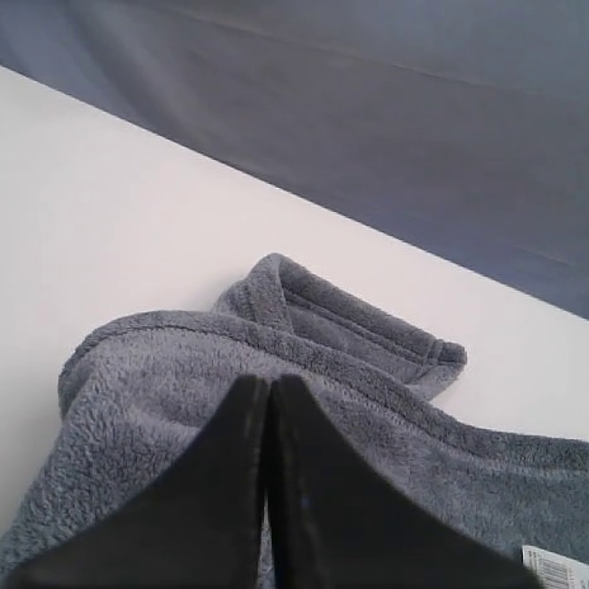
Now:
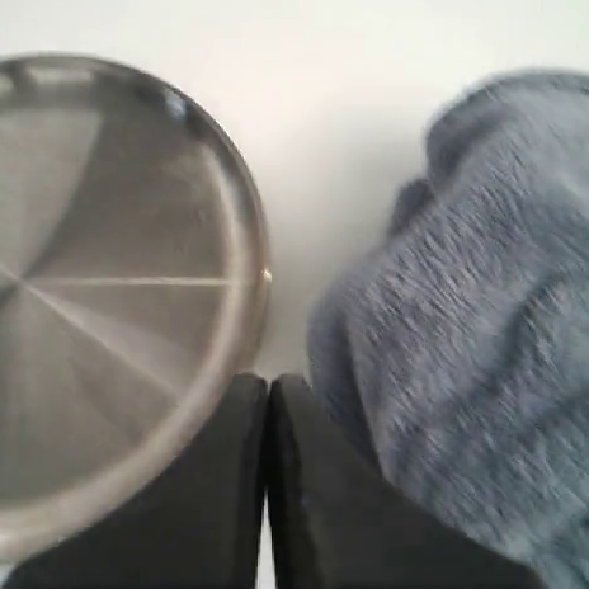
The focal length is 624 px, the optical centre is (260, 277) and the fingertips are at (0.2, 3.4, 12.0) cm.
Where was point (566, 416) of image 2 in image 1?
out of view
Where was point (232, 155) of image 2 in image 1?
out of view
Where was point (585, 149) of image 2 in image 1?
[153, 378]
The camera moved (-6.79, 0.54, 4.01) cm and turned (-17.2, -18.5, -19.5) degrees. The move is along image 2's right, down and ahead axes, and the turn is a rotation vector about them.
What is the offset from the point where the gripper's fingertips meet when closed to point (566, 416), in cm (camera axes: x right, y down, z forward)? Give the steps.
Match in image 1: out of view, so can't triangulate
Estimated depth ≈ 17.1 cm
Right of the camera = (x - centre x) · depth / focal length = (566 - 260) · 17.1 / 624 = 8.4 cm
Down from the camera = (y - centre y) · depth / focal length = (416 - 277) · 17.1 / 624 = 3.8 cm
Offset = (right, down, depth) - fingertips = (8.4, 3.8, 17.1) - (0.2, 3.4, 12.0) = (8.2, 0.4, 5.1) cm
Would the fingertips close on that exact spot? no
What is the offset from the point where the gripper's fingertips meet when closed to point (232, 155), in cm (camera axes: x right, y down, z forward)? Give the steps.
Match in image 1: out of view, so can't triangulate
Estimated depth ≈ 32.7 cm
Right of the camera = (x - centre x) · depth / focal length = (232 - 260) · 32.7 / 624 = -1.5 cm
Down from the camera = (y - centre y) · depth / focal length = (155 - 277) · 32.7 / 624 = -6.4 cm
Offset = (right, down, depth) - fingertips = (-1.5, -6.4, 32.7) - (0.2, 3.4, 12.0) = (-1.7, -9.8, 20.7) cm
Would the fingertips close on that exact spot? no
